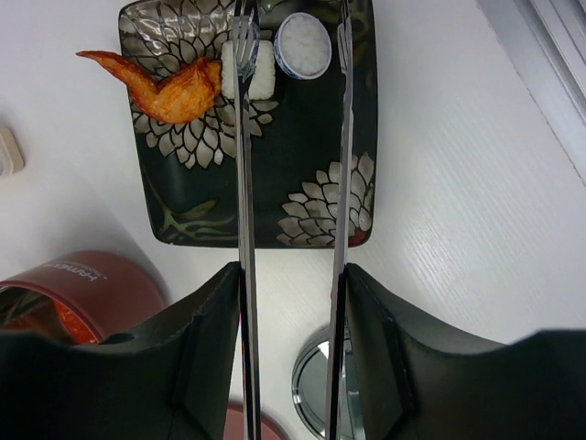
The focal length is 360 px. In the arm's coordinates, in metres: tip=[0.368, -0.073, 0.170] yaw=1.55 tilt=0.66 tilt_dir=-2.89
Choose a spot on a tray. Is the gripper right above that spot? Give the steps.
Tray: pixel (186, 159)
Where the gripper would land: (332, 206)
Offset right in the picture ≈ -0.125 m
Offset up in the picture ≈ 0.035 m
Picture right, in the arm's axes = (cos(yaw), sin(yaw)) = (cos(1.55), sin(1.55)) = (0.021, 1.000)
Picture up, in the arm's axes = (-sin(yaw), cos(yaw)) = (-1.000, 0.021)
Move = offset right × picture right + offset up × picture up = -0.125 × (0.021, 1.000) + 0.035 × (-1.000, 0.021) = (-0.038, -0.124) m
Target = tip + move = (0.368, -0.073) + (-0.038, -0.124) = (0.330, -0.197) m
Length of the move = √((-0.038)² + (-0.124)²) = 0.130 m
Lined up (within 0.02 m)? 0.130 ≥ 0.02, so no
